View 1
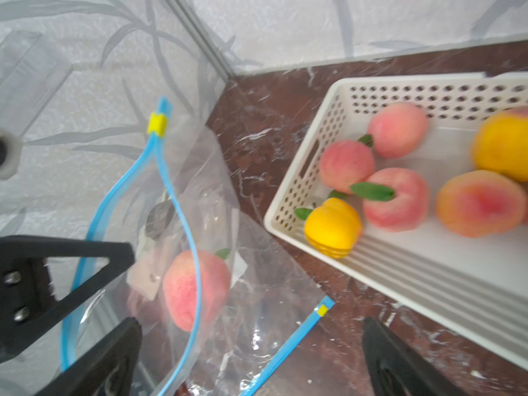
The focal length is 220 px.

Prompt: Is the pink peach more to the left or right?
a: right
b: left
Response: a

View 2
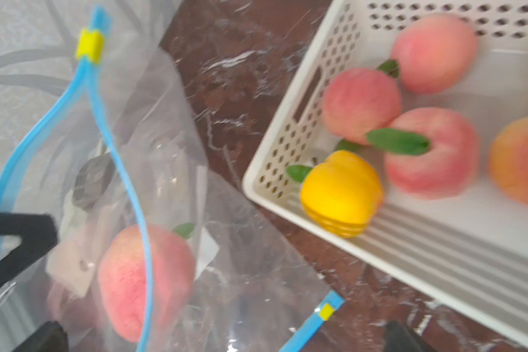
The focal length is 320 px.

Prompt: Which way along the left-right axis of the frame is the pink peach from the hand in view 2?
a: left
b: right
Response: b

